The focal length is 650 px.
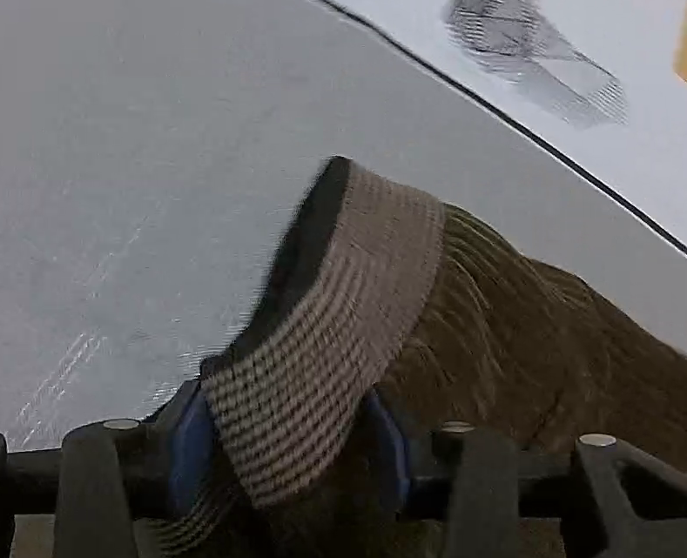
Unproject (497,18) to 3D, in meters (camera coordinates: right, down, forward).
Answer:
(0.093, -0.151, 0.351)

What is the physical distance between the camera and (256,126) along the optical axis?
0.294 m

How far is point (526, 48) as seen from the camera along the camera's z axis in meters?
0.349

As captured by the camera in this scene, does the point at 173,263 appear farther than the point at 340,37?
No

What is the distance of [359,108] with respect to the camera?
309 millimetres

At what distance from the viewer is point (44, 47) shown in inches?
11.16

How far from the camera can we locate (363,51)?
321 mm

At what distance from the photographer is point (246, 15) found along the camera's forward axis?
0.314 meters

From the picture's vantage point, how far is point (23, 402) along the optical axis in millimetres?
235

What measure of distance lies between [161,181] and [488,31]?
0.669ft

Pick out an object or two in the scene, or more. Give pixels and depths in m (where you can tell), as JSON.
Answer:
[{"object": "printed mat", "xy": [528, 7], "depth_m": 0.360}, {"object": "pants", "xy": [615, 373]}]

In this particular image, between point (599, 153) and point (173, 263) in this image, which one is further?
point (599, 153)

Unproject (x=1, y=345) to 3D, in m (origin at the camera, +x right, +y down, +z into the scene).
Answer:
(-0.140, 0.029, 0.239)

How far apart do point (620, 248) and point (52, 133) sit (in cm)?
28.8

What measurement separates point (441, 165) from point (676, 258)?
14.6 centimetres

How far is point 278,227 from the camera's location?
281 mm

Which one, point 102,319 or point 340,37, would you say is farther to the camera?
point 340,37

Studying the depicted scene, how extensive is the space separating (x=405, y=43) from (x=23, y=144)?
0.201 m
